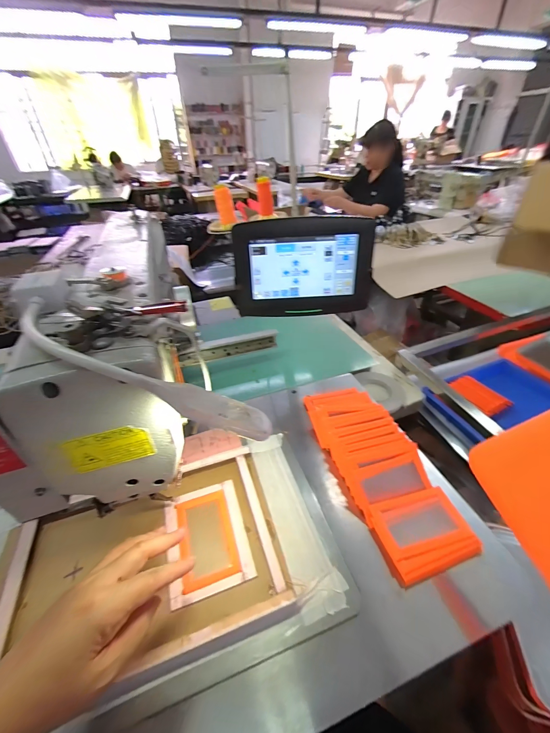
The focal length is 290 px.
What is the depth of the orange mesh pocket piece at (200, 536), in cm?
35.8
